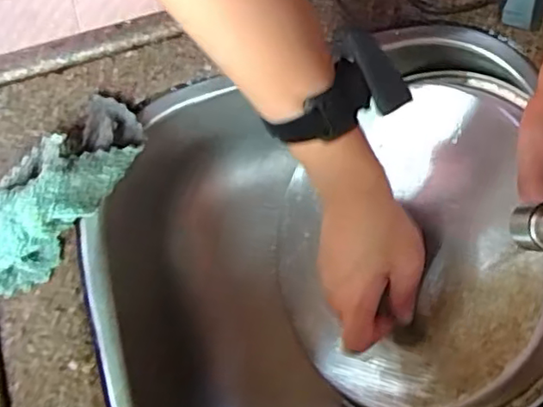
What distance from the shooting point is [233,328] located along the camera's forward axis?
63.7 cm

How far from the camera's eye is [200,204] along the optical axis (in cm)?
63.1

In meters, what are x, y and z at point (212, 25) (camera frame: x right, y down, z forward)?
(-0.034, -0.105, 0.356)

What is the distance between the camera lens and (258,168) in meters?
0.646

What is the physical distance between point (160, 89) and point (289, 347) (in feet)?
0.940

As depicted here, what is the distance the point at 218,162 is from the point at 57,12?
3.197ft

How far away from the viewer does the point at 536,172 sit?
42.6 centimetres

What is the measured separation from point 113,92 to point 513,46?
0.340 meters

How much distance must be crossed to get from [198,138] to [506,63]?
308 millimetres

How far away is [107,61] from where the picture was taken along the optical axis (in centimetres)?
53.1

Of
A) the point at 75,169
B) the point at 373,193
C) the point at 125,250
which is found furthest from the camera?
the point at 125,250

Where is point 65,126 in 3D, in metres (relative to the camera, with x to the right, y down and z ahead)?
(-0.165, -0.064, 0.524)

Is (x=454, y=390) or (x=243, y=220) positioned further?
(x=243, y=220)

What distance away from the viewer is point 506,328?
1.436 feet

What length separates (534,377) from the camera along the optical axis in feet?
1.505

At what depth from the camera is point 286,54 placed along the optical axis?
37.3 centimetres

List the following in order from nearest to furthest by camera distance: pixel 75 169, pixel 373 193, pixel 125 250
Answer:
pixel 373 193 → pixel 75 169 → pixel 125 250

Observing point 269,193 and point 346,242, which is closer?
point 346,242

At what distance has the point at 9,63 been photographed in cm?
53.0

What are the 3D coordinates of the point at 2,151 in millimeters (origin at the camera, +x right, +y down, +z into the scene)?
(-214, -44, 530)

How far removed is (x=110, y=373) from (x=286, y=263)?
17.6cm

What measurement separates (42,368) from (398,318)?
26.8 cm

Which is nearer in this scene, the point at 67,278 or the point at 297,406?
the point at 67,278
